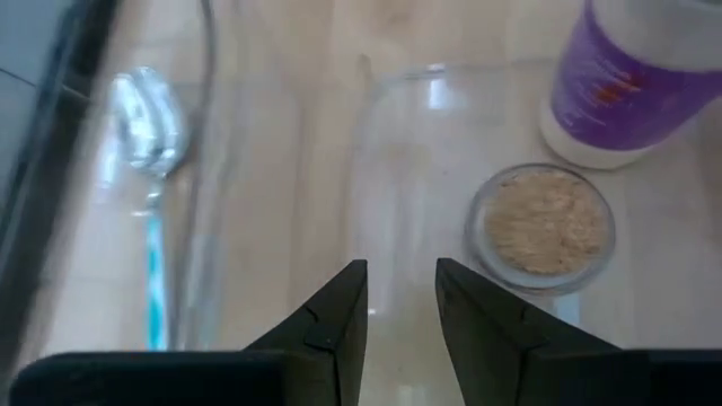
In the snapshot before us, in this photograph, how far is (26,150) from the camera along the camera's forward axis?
0.702 ft

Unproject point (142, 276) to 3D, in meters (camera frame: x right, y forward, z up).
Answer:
(-0.116, 0.191, -0.037)

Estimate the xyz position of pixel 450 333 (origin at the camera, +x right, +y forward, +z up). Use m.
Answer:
(0.022, 0.092, -0.032)

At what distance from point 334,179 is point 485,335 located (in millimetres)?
120

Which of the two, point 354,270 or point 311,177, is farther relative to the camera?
point 311,177

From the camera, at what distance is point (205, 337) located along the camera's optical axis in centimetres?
17.3

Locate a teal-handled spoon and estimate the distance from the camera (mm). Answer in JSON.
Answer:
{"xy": [149, 124], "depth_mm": 191}

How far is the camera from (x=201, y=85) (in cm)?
21.4

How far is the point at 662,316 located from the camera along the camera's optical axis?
13.4 centimetres

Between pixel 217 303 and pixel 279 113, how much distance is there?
0.103 m

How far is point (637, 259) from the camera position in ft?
0.459

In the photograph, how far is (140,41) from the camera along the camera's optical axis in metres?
0.236

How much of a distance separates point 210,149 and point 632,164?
20.3cm

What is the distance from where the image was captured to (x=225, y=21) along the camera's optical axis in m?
0.222

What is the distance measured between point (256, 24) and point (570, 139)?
0.182 meters

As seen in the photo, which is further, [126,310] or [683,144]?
[126,310]

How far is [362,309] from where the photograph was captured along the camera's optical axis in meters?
0.091

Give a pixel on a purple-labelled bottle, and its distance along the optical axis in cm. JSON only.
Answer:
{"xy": [637, 68], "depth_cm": 9.0}
